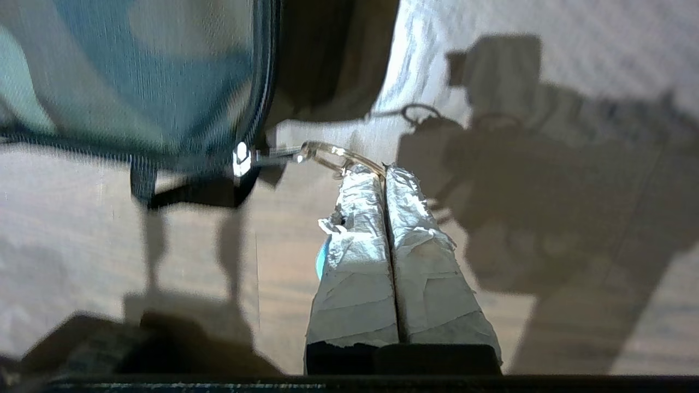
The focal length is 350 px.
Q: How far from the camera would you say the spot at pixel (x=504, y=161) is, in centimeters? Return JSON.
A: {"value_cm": 28.7}
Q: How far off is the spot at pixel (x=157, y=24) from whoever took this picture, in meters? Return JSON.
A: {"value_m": 0.127}
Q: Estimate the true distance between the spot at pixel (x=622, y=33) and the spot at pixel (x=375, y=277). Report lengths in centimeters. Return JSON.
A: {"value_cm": 27.7}
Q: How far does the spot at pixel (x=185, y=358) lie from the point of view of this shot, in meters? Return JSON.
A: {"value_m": 0.448}
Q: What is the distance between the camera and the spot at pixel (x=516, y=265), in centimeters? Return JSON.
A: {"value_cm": 32.1}
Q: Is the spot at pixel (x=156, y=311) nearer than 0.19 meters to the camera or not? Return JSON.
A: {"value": false}
